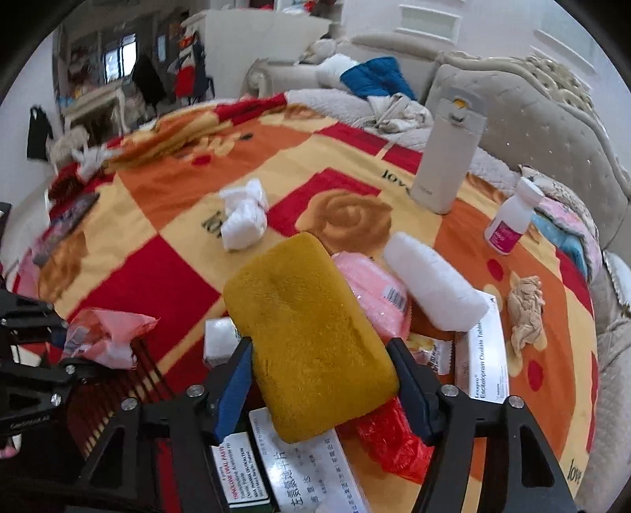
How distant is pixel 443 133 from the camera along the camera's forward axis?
21.8cm

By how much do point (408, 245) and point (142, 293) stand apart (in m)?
0.23

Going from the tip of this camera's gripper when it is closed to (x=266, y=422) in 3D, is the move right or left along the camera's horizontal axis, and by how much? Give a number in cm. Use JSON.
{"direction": "left", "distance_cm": 3.0}

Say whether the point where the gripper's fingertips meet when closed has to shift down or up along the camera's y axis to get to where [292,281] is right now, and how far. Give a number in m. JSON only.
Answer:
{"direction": "up", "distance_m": 0.036}

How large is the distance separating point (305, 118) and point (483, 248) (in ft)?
1.54

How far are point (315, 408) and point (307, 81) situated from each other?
186.3cm

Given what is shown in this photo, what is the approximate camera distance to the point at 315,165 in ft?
1.08

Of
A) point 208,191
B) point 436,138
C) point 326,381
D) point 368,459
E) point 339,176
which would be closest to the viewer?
point 326,381

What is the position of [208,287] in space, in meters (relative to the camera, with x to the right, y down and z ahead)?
(-0.093, 0.006, 0.194)

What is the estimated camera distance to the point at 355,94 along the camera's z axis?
3.978ft

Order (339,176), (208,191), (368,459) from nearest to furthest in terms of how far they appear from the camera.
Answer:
(368,459), (208,191), (339,176)

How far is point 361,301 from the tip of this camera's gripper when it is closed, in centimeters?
4.3

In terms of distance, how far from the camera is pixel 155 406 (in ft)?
0.21

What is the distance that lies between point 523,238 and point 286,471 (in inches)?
17.71

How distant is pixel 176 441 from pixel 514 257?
1.290 ft

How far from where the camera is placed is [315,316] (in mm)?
109

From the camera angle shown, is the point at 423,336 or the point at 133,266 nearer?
the point at 423,336

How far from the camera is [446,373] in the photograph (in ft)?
0.50

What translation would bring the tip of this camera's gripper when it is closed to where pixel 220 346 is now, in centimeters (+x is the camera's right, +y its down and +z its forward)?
(-6.0, 0.4, 0.6)

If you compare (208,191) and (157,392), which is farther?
(208,191)

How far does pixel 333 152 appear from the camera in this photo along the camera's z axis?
0.36m

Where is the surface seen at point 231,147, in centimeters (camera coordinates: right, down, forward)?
(-13.8, -21.4, 33.3)

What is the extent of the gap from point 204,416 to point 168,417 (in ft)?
0.05

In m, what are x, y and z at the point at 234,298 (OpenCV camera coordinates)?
(-0.044, 0.010, 0.124)

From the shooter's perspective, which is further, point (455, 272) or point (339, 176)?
point (339, 176)

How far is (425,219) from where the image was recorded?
10.93 inches

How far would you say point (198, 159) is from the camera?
0.31m
